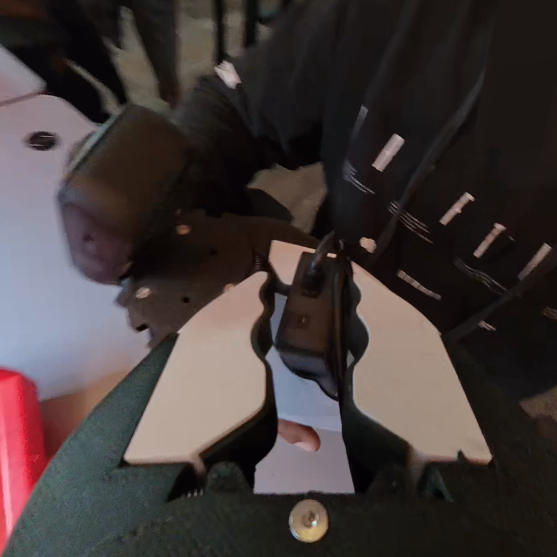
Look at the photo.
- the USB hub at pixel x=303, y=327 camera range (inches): 5
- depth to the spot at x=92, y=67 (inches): 35
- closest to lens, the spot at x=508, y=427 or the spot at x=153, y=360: spot at x=508, y=427
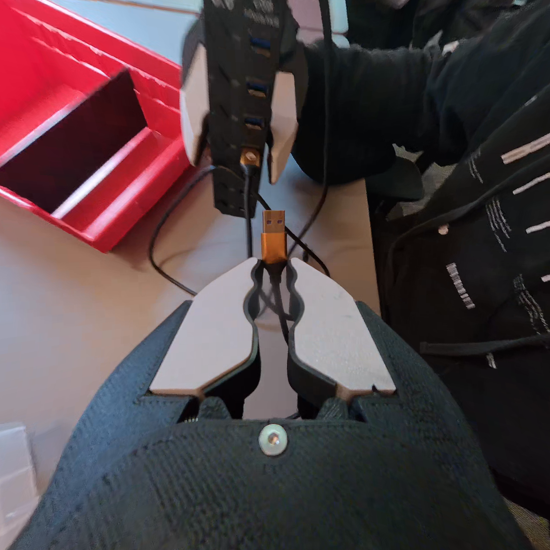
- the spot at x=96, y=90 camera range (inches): 11
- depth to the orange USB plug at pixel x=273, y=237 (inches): 5
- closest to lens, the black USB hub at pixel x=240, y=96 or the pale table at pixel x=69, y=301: black USB hub
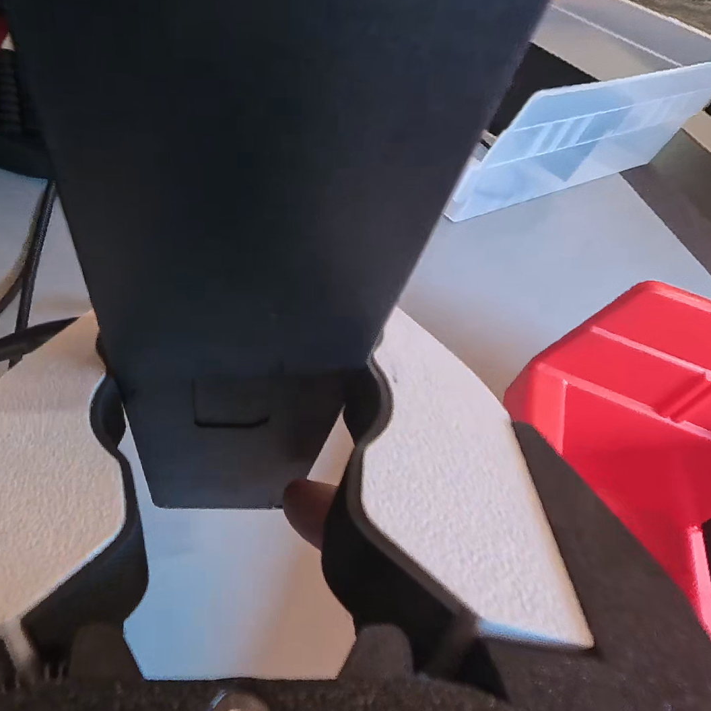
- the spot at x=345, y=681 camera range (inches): 2
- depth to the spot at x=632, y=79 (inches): 16
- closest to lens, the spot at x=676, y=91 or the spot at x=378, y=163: spot at x=378, y=163
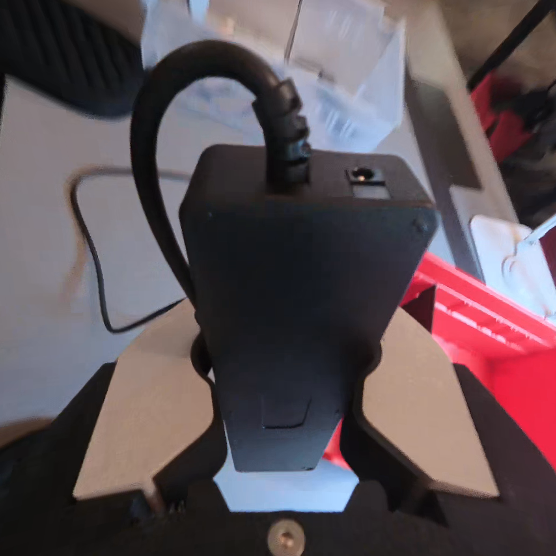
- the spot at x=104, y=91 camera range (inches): 15
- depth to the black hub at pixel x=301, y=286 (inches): 3
